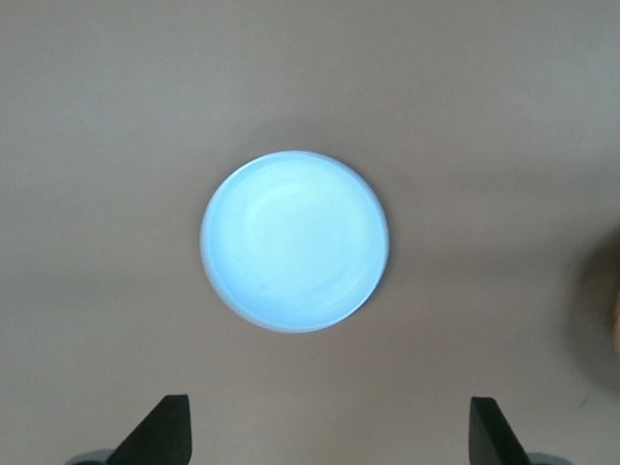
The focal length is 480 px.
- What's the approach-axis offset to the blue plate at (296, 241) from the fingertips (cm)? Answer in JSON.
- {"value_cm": 37.6}
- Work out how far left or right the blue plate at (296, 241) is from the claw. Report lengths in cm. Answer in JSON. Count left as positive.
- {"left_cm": 6.2}
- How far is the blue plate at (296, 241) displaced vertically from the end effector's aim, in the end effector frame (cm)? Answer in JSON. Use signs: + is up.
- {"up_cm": 3.3}
